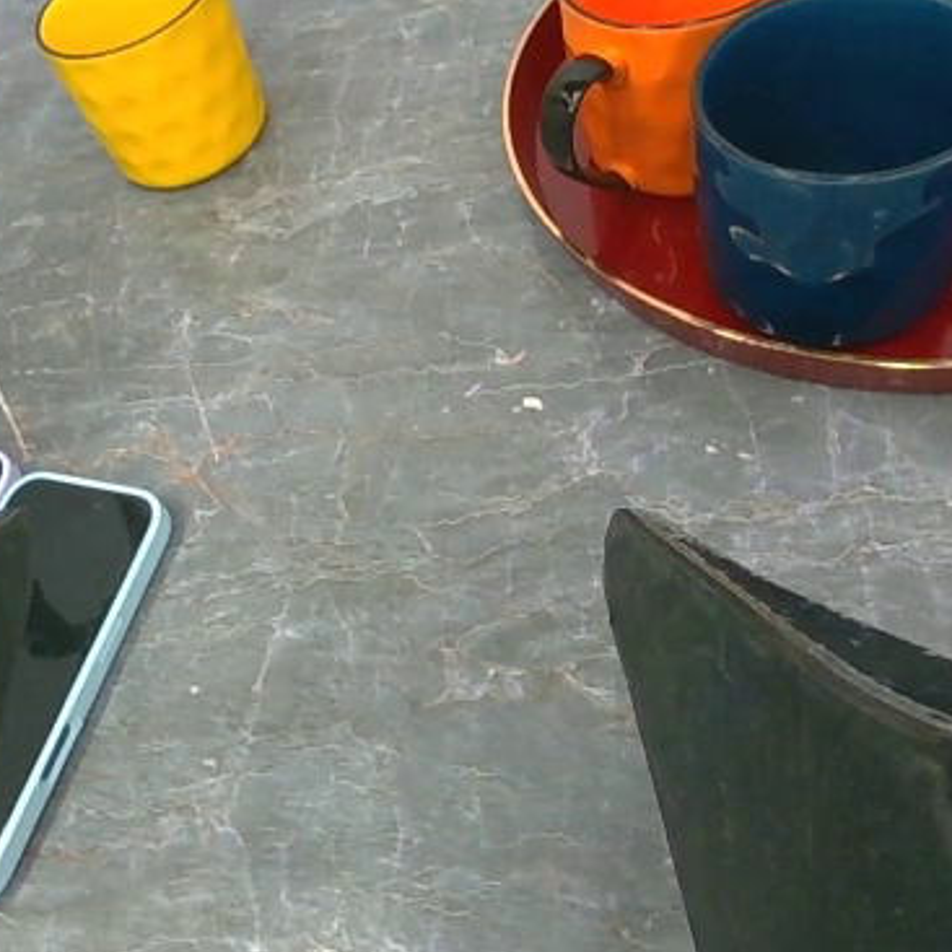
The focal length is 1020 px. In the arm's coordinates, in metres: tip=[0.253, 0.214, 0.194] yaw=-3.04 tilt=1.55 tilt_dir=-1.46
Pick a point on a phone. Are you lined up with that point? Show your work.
Phone: pixel (102, 533)
Spot straight below the gripper: (518, 857)
Offset right in the image ~ -0.137 m
Offset up in the image ~ 0.121 m
Image right, in the arm's axes = (cos(yaw), sin(yaw)) = (cos(-3.04), sin(-3.04)) = (-0.995, -0.101)
Image up, in the arm's axes = (-sin(yaw), cos(yaw)) = (0.101, -0.995)
Move = offset right * image right + offset up * image up = -0.137 * (-0.995, -0.101) + 0.121 * (0.101, -0.995) = (0.149, -0.107) m
Goal = tip + move = (0.253, 0.214) + (0.149, -0.107) = (0.402, 0.107) m
Distance to move = sqrt(0.149**2 + (-0.107)**2) = 0.183 m
Lined up (within 0.02 m)? 0.183 >= 0.02, so no
